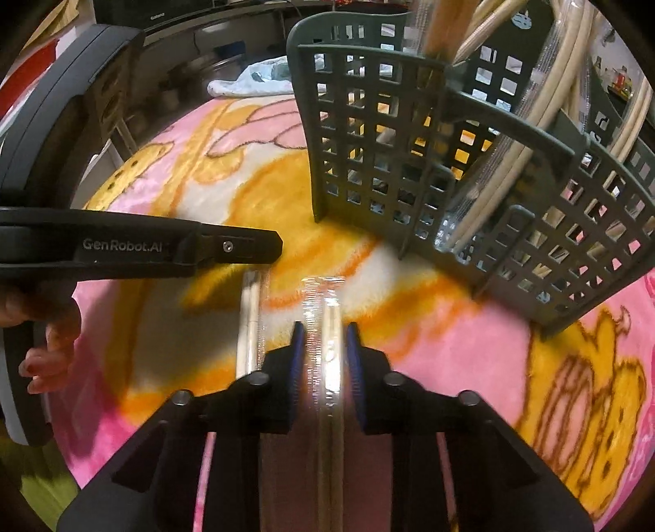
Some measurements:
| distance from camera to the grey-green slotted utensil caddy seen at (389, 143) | 9.4 cm |
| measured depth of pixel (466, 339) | 11.3 cm |
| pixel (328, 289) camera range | 13.4 cm |
